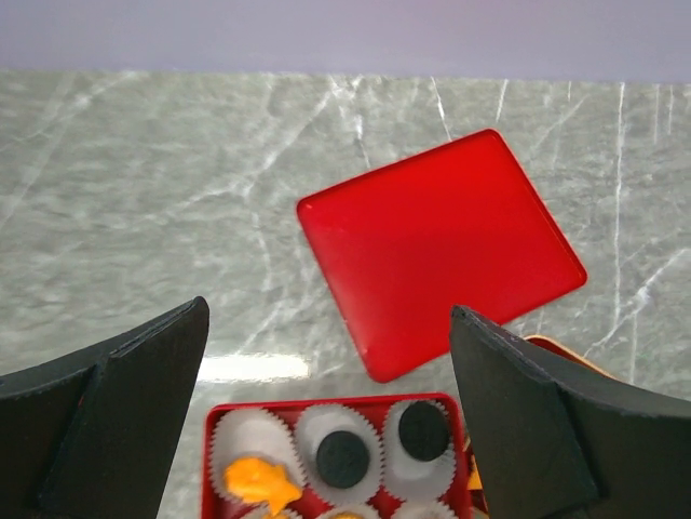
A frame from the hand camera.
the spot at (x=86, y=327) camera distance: 393 millimetres.
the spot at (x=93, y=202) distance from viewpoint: 431 millimetres.
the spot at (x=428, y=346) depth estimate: 405 millimetres.
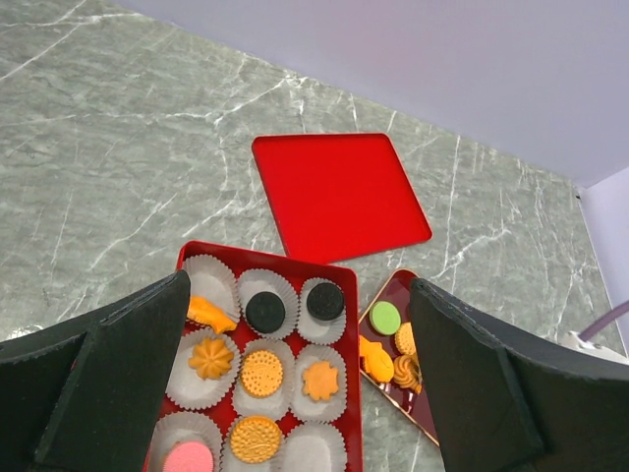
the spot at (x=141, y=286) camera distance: 409 millimetres.
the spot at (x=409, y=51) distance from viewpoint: 607 millimetres.
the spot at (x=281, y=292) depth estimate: 455 millimetres.
